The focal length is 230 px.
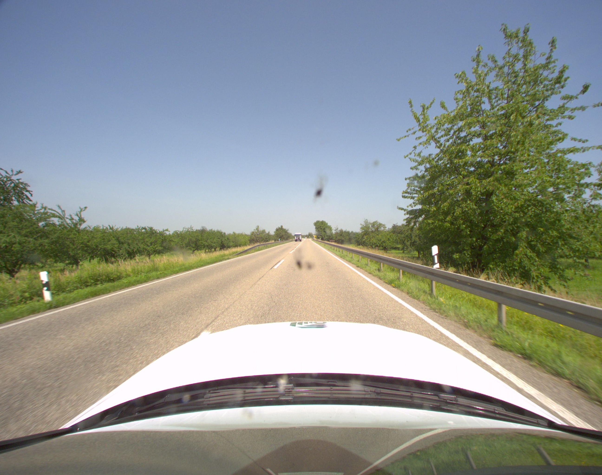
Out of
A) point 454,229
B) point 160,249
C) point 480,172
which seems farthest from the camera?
point 160,249

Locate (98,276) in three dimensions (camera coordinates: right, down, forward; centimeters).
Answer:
(-810, 154, 881)

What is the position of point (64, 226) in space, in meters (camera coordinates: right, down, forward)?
(-22.56, -0.89, 21.09)

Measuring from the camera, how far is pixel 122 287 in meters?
7.22

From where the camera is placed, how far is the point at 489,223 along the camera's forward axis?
914 centimetres

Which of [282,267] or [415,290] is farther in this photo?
[282,267]

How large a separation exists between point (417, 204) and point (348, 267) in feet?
14.2

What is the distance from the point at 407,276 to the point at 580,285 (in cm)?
1974

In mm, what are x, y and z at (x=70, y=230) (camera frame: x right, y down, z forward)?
(-22098, -481, 21172)

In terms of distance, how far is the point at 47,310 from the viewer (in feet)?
16.7

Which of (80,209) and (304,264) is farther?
(80,209)

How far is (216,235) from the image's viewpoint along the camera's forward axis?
5472cm

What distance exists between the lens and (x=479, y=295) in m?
3.99

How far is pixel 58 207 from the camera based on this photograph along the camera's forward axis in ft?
68.7

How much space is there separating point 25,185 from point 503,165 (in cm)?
4185

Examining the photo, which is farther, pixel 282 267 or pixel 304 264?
pixel 304 264

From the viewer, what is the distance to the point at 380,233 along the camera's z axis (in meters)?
68.6

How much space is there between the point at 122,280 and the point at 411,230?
14037 mm

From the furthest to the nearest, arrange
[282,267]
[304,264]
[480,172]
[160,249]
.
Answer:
[160,249]
[304,264]
[282,267]
[480,172]

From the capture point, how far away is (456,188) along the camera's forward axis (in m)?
7.41

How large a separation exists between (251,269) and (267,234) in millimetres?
52748

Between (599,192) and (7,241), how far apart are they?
92.8ft

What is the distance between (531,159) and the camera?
6.53m
